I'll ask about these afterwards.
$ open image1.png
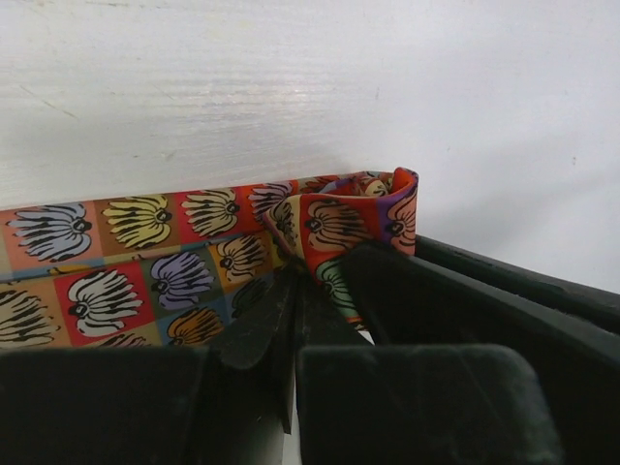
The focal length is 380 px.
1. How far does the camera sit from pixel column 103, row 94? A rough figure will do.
11 cm
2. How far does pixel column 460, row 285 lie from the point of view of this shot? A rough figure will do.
8 cm
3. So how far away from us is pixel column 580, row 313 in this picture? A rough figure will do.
8 cm
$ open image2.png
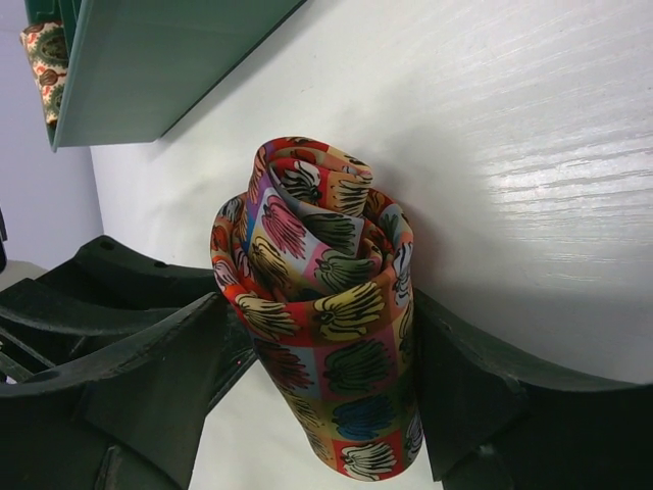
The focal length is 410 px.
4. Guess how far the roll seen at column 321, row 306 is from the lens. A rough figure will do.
10 cm
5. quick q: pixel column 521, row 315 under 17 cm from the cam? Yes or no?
yes
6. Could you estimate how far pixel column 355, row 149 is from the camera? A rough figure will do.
16 cm
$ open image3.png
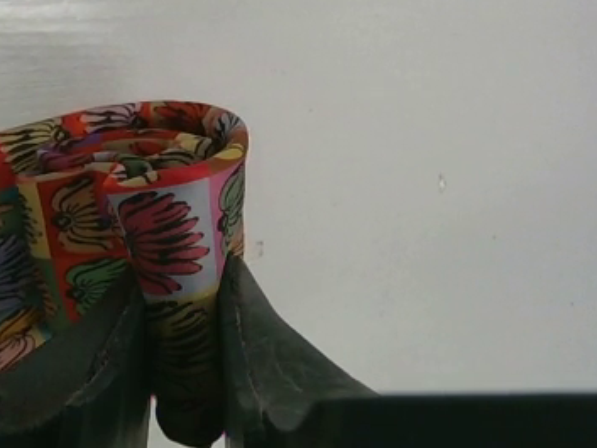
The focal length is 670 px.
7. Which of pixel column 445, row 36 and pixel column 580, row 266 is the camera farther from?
pixel column 580, row 266
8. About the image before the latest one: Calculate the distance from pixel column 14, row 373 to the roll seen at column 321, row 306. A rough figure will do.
16 cm
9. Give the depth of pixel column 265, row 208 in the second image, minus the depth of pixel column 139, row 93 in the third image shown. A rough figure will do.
-7 cm
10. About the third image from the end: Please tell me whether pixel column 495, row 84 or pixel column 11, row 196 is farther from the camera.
pixel column 495, row 84
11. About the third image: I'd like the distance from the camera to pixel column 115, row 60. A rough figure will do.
17 cm
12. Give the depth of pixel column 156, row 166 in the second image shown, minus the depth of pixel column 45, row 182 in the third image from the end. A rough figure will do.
28 cm
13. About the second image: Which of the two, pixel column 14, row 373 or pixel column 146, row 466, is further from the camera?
pixel column 14, row 373
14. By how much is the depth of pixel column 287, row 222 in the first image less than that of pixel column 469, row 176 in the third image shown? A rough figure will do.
16 cm
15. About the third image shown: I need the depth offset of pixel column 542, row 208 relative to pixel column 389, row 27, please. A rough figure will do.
9 cm
